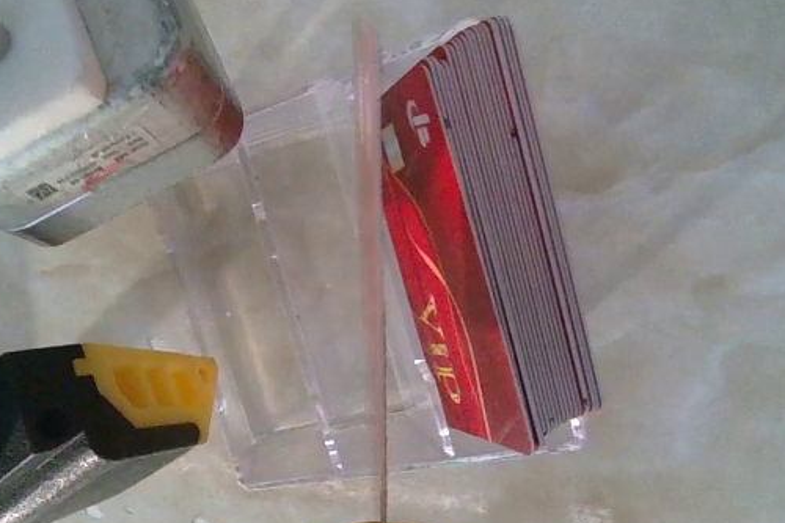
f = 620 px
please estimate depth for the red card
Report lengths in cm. 14.7 centimetres
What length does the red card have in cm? 8.8 centimetres
